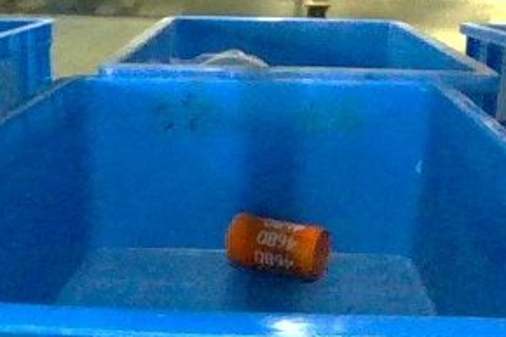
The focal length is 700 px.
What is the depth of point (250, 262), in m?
0.586
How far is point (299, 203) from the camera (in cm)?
61.3
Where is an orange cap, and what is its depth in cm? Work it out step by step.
Location: (278, 247)
Edge pixels: (225, 237), (328, 256)
Apparent span = √((328 - 225)² + (256 - 237)²) = 105 px
Physical span ≈ 8.7 cm
Distance = focal length × physical span / apparent span = 700 × 8.7 / 105 = 58.0 cm
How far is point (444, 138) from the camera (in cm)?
52.9
